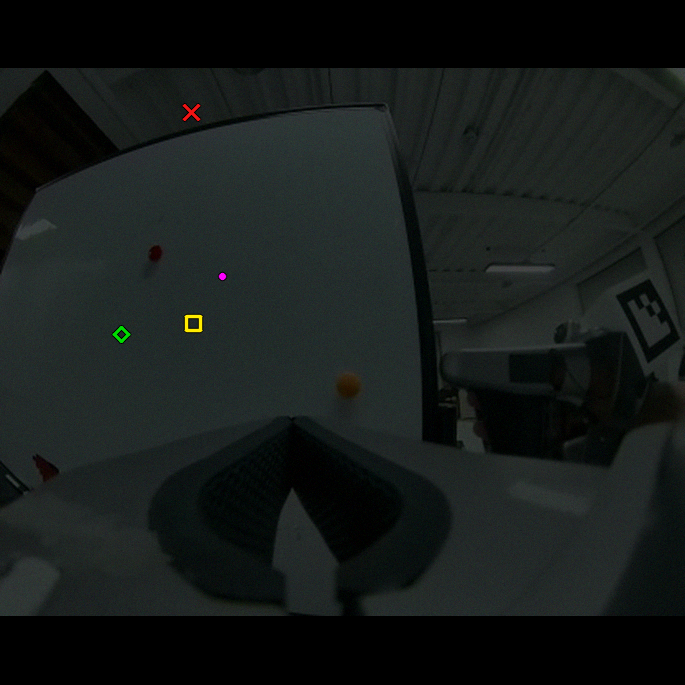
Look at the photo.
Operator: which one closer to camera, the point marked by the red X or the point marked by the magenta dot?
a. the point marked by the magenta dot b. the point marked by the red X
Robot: a
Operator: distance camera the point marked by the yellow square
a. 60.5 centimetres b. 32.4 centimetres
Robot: b
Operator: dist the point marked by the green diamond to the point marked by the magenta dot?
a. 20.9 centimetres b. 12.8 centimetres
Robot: a
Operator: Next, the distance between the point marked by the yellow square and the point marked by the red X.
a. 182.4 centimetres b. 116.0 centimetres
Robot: a
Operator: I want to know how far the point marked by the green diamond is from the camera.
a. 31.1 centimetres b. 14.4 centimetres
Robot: a
